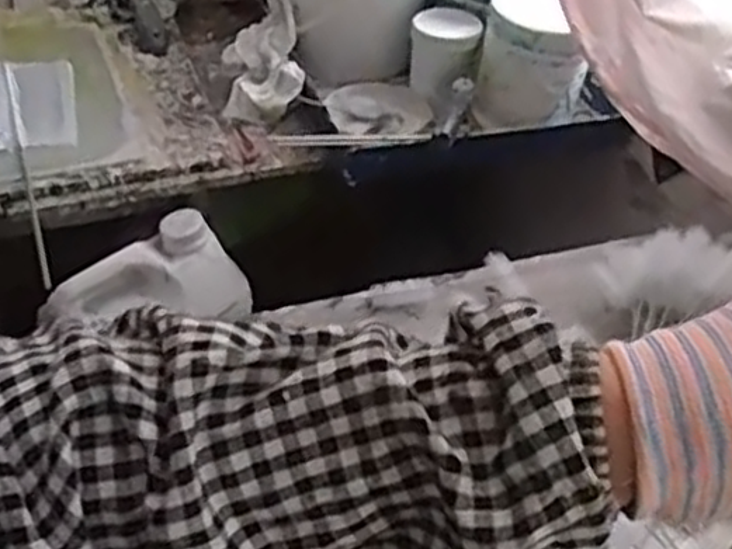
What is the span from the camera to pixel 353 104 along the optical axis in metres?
1.002

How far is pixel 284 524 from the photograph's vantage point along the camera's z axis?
0.309 meters

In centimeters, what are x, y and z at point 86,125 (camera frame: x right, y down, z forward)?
(-28.2, -15.0, 94.1)

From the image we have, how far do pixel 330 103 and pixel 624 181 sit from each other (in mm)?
336

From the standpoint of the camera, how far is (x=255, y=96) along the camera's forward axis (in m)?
0.994

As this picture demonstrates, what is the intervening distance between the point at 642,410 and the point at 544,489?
38 millimetres

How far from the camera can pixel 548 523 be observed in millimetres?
276

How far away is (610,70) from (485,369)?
0.635 m

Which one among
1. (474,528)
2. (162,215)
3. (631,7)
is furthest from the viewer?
(162,215)

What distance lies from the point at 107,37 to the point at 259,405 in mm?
918

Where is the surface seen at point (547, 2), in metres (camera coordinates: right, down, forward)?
(0.185, -0.278, 0.953)

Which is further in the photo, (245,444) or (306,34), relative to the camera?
(306,34)

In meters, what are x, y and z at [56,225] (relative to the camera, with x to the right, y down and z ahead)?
(-0.301, -0.048, 0.911)

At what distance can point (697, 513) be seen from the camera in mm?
297

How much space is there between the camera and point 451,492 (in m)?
0.283

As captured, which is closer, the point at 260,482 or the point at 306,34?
the point at 260,482

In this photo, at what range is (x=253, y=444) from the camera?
0.302 m

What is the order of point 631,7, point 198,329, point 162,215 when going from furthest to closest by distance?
point 162,215 → point 631,7 → point 198,329

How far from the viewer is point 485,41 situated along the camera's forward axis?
96.7 centimetres

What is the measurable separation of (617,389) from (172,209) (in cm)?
71.8

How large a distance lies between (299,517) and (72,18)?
0.961 m

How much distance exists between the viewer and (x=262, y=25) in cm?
101.8

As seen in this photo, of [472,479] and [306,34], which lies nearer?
[472,479]
